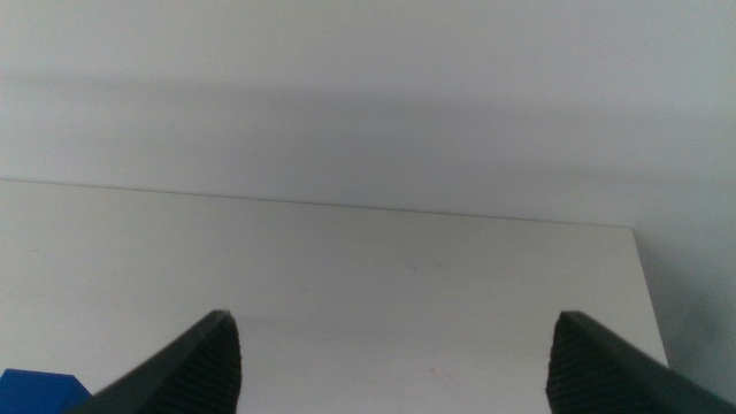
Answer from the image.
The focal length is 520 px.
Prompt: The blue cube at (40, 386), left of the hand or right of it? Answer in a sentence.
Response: The lateral correction needed for the blue cube at (40, 386) is to the left.

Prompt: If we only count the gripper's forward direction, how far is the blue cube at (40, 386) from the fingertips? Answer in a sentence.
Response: Projected onto the approach axis, the distance from the fingertips to the blue cube at (40, 386) comes to 7.6 inches.

